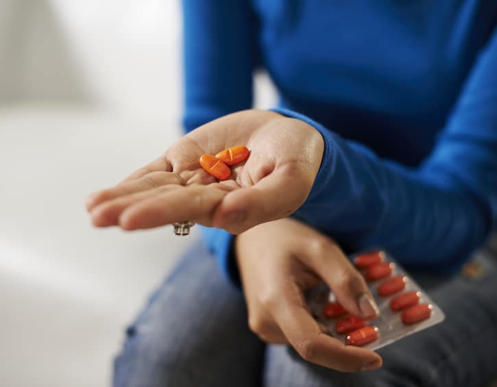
Width-wise, the orange pill at [362, 336] comes in at 0.9 centimeters.
The estimate for the length of the orange pill at [362, 336] is 1.9 centimeters.
To fit around the plastic pill packaging at [389, 303], the fingers should spread 5.7 centimeters.
The orange pill at [362, 336] is at a depth of 45.0 centimeters.
